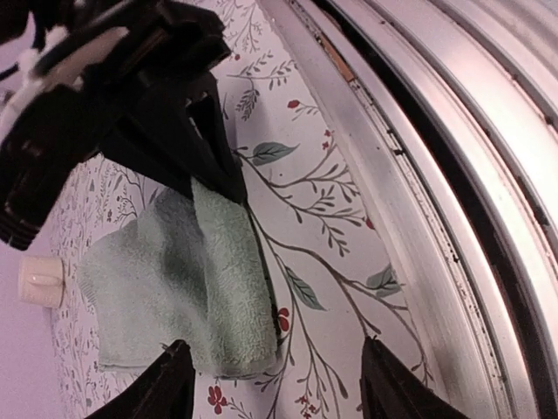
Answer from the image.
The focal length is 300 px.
the towel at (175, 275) horizontal side vs hand: left
the towel along-axis offset from the fingertips: 94 mm
